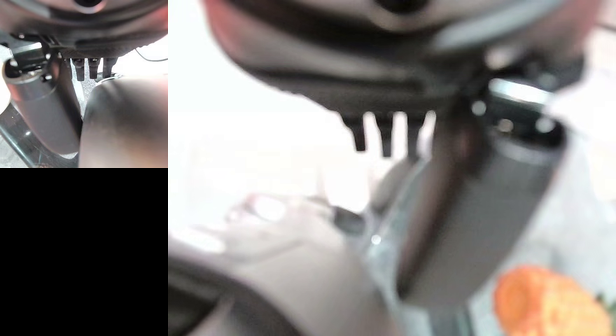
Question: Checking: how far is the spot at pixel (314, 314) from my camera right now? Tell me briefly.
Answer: Roughly 7.9 cm from the viewpoint.

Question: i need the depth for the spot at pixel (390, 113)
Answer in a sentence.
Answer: It's 7.0 cm away.

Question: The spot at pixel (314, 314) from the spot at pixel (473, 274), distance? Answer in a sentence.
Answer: My estimate is 6.0 cm.

